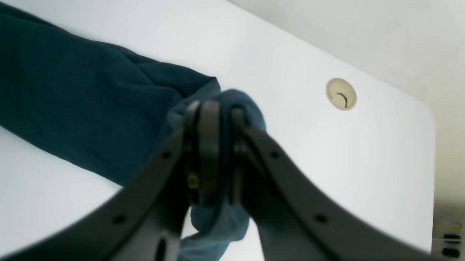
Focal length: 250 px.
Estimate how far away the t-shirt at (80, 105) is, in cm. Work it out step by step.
Actual size ≈ 17.7 cm
Edges: (61, 157), (104, 43)
Size in the image = √((104 − 61)² + (157 − 43)²) = 122 px
Depth = focal length × actual size / size in the image = 250 × 17.7 / 122 = 36.3 cm
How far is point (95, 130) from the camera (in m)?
0.337
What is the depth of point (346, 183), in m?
0.418
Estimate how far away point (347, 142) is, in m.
0.440
